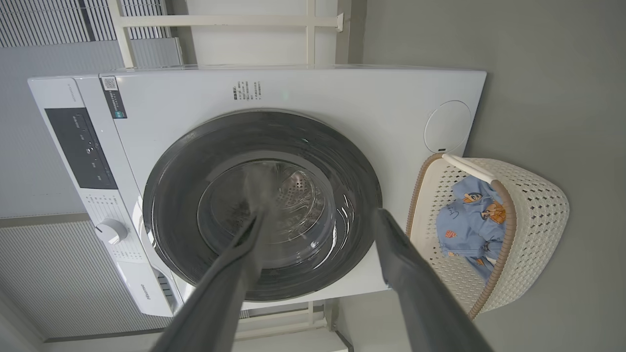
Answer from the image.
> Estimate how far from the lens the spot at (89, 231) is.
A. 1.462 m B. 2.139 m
A
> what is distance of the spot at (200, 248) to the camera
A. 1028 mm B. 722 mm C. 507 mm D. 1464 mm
C
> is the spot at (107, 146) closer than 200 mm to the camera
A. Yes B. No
B
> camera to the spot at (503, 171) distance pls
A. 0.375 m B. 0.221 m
A
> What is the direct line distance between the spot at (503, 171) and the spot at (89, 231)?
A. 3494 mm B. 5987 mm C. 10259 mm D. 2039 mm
D
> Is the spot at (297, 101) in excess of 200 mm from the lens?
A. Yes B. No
A
